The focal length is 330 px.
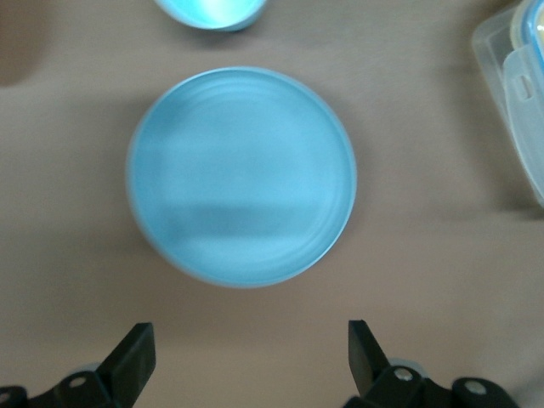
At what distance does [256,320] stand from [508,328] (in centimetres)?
28.3

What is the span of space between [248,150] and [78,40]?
0.559 ft

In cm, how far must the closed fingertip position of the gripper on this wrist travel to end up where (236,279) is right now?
17.4

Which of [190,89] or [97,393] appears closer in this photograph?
[97,393]

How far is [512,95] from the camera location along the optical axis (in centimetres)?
23.4

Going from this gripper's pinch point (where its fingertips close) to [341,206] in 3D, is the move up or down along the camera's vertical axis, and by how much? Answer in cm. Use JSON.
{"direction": "up", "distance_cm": 5.8}

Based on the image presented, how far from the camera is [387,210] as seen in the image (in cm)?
32.3

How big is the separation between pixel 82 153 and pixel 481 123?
0.37 m

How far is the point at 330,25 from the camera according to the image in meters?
0.27

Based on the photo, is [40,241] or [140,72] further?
[40,241]

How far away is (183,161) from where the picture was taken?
1.006ft

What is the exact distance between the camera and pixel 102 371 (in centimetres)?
11.3

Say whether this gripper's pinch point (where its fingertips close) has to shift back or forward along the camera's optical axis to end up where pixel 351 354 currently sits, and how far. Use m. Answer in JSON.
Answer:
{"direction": "back", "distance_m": 0.020}

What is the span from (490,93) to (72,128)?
0.38m

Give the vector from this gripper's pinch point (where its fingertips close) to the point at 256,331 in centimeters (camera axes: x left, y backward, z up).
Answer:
(0.9, -20.7, -8.2)

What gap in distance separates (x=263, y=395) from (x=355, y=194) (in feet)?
0.91

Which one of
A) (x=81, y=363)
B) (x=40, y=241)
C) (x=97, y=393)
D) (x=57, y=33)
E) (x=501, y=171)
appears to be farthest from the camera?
(x=81, y=363)

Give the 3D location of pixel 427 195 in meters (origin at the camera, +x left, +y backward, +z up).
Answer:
(-0.148, -0.317, 0.009)

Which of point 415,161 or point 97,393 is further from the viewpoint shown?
point 415,161

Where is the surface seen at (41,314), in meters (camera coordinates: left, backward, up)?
(0.262, -0.367, -0.123)

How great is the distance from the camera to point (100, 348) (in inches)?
14.99

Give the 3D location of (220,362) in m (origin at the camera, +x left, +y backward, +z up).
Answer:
(0.063, -0.386, -0.185)

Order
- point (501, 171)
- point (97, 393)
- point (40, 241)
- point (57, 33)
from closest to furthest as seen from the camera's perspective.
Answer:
point (97, 393), point (57, 33), point (501, 171), point (40, 241)

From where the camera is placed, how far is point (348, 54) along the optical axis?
0.28m

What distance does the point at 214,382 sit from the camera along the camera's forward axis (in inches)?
15.59

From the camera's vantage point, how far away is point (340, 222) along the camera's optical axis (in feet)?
1.04

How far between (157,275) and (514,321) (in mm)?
395
